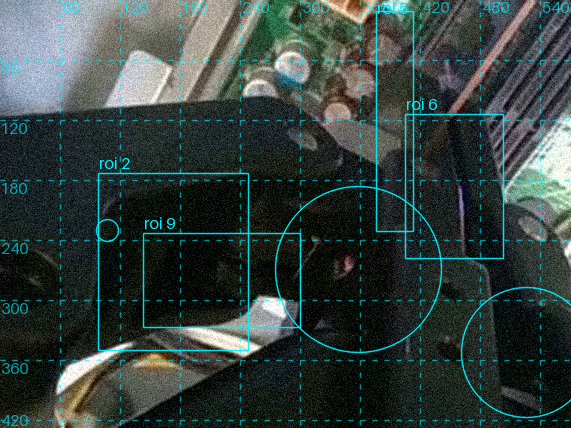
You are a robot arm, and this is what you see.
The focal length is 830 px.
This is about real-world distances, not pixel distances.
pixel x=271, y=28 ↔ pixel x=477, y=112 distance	5 centimeters
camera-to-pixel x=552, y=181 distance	19 centimeters
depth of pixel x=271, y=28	18 centimeters
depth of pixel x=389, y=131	14 centimeters
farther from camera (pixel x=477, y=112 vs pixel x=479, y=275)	pixel x=477, y=112
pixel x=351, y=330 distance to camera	9 centimeters
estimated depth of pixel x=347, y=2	16 centimeters
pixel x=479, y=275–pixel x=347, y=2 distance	8 centimeters
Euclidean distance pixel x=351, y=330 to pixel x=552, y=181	12 centimeters
